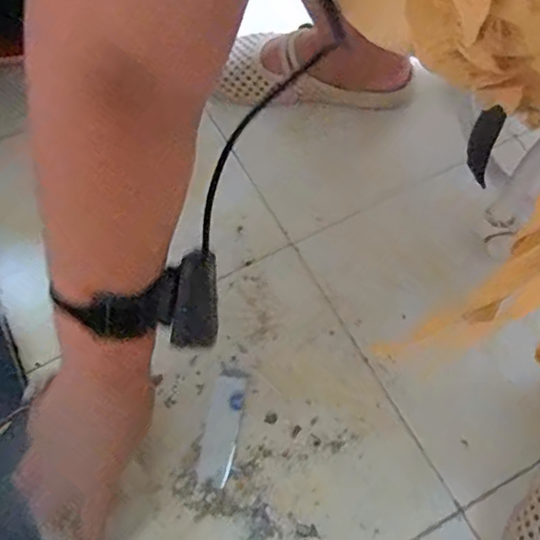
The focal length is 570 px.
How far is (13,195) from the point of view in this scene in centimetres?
63.3

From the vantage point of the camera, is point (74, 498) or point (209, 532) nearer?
point (74, 498)

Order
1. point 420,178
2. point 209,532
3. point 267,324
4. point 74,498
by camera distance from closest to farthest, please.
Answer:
point 74,498
point 209,532
point 267,324
point 420,178

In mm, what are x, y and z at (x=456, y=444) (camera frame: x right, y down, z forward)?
(169, 158, 513)

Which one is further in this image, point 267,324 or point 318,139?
point 318,139

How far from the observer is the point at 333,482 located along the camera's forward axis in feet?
1.635

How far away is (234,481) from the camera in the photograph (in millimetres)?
505

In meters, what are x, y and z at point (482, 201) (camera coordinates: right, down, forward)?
(0.224, -0.073, 0.598)

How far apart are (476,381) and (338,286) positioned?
16.1cm

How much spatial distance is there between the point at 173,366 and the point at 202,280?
16.4 centimetres

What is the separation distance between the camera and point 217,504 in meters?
0.497

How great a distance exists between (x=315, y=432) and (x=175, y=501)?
5.41 inches

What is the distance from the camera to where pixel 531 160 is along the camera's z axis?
49.2 centimetres

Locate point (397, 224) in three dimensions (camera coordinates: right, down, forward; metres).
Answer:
(0.138, -0.049, 0.612)

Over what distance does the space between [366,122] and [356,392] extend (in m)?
0.309

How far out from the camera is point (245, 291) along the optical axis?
58.1 centimetres

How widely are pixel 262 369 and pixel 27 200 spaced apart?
0.329 meters

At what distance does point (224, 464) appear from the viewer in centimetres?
51.0

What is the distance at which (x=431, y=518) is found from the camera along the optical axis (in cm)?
48.7

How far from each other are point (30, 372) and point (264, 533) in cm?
27.1

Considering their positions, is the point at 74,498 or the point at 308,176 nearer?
the point at 74,498

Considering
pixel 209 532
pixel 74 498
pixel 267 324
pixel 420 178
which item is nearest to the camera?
pixel 74 498

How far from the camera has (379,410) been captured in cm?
52.7
